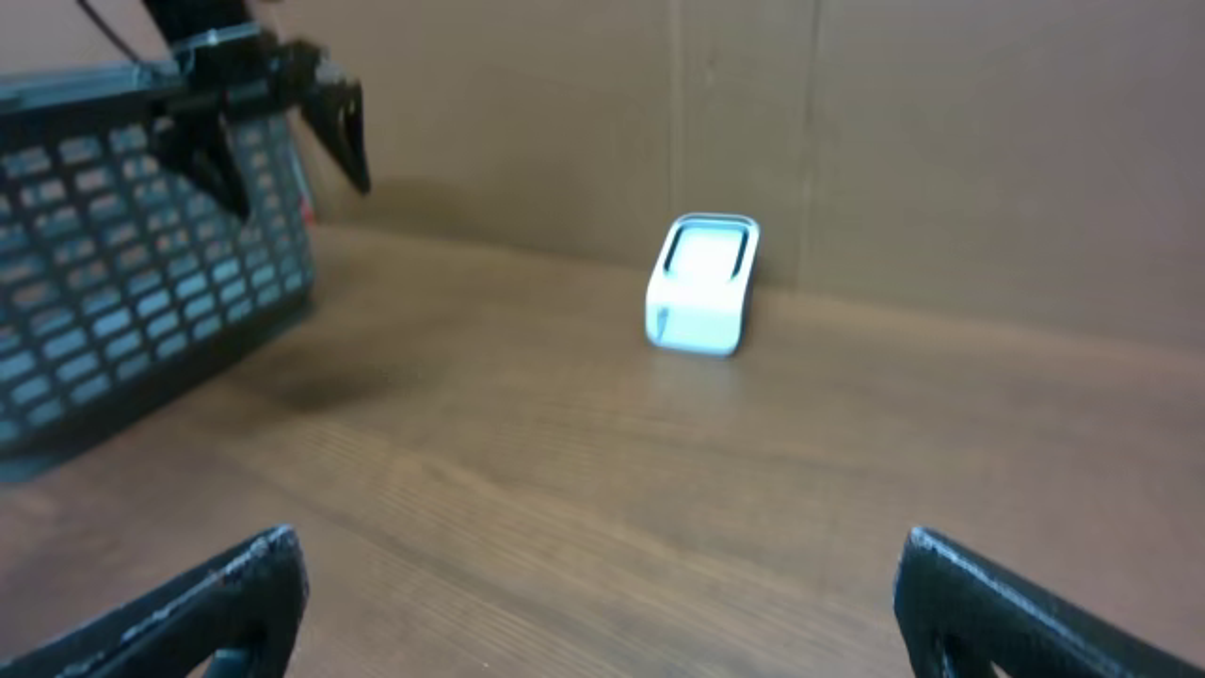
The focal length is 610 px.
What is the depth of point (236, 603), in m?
0.077
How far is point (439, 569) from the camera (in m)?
0.383
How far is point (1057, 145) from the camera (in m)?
0.495
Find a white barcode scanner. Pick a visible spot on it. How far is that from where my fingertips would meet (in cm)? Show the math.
Where the fingertips would meet: pixel (595, 560), depth ≈ 9.5 cm
White barcode scanner: pixel (697, 294), depth ≈ 55.1 cm
Forward = object depth − fingertip depth = 55.1 − 9.5 = 45.6 cm
Right of the fingertips ≈ 9.1 cm
Down from the fingertips ≈ -7.2 cm
Straight-line distance = √(forward² + right² + down²) = √(45.6² + 9.1² + (-7.2)²) = 47.1 cm
